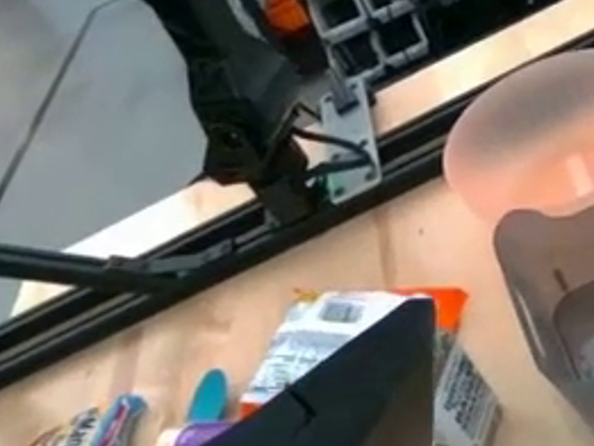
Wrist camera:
<question>Compute the depth of the surface at column 337, row 190 in camera coordinates. (in mm)</question>
<answer>661 millimetres</answer>
<question>What is the depth value of the surface at column 306, row 226? (in mm)</question>
<answer>662 millimetres</answer>
<question>Who's farther from the camera here, the surface at column 442, row 360 or the surface at column 363, row 253?</question>
<answer>the surface at column 363, row 253</answer>
<question>Camera distance of the surface at column 64, row 383? (in mm)</question>
<answer>715 millimetres</answer>
<question>From the viewpoint of this shot, is the surface at column 256, row 315 under 300 millimetres away?</question>
<answer>no</answer>
